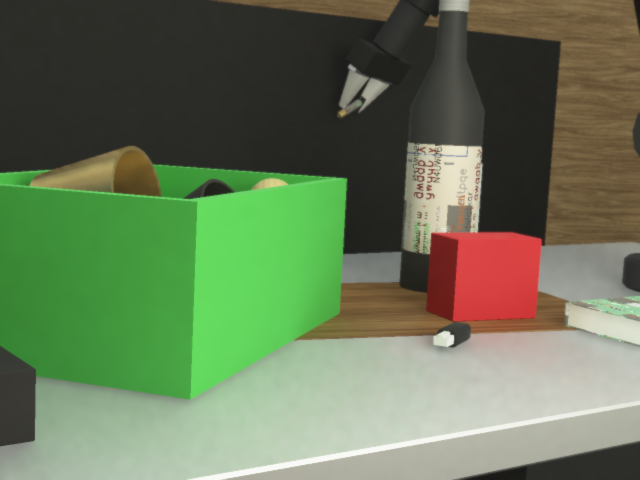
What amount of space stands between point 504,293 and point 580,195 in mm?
3848

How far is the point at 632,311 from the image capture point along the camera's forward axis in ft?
2.765

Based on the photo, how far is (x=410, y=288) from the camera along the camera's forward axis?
101.6cm

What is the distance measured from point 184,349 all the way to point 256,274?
103mm

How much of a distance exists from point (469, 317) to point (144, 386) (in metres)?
0.359

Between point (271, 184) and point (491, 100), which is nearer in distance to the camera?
point (271, 184)

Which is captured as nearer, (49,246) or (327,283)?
(49,246)

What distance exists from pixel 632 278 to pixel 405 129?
53.7 cm

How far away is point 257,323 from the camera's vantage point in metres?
0.692

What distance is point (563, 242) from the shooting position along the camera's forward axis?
15.044 feet

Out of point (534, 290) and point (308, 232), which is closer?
point (308, 232)

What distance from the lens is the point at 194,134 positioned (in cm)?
134.1

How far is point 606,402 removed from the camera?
0.642 metres

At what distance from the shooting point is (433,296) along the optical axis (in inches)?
35.33

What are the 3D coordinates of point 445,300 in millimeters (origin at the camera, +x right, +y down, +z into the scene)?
(111, 54, 878)

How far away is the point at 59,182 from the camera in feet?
2.280

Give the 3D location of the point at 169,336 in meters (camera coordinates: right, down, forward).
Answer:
(-0.091, 0.058, 0.598)
